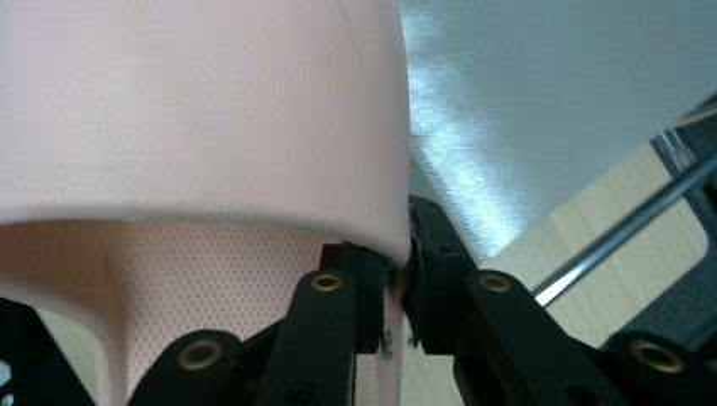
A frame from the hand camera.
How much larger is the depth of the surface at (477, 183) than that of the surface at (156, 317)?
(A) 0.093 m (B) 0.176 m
(B)
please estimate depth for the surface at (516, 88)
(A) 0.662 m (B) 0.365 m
(B)
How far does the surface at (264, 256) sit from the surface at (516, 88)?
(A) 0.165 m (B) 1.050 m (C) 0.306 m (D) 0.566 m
(C)
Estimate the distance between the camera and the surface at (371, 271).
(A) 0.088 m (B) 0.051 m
(A)
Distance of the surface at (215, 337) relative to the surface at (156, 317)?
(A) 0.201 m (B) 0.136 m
(B)
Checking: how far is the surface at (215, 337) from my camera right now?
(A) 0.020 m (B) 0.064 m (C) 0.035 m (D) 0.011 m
(B)
